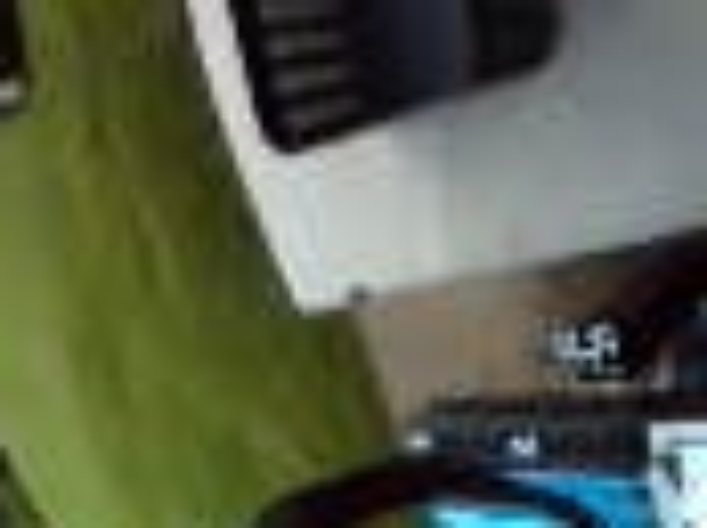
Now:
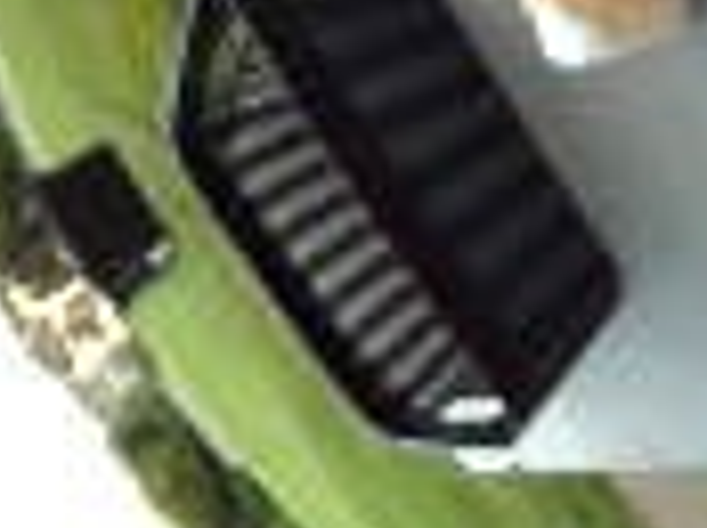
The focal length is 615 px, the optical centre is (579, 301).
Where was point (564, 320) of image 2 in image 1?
[518, 28]
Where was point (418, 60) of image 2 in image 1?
out of view
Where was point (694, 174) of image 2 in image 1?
out of view
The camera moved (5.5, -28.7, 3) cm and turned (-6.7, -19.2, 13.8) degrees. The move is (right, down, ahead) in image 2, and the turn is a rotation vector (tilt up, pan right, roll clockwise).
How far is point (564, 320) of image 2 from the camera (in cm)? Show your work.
In image 1: (518, 28)
Lens distortion: too large to triangulate
Estimated depth ≈ 41.3 cm
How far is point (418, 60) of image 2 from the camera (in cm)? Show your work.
In image 1: out of view, so can't triangulate
Estimated depth ≈ 37.0 cm
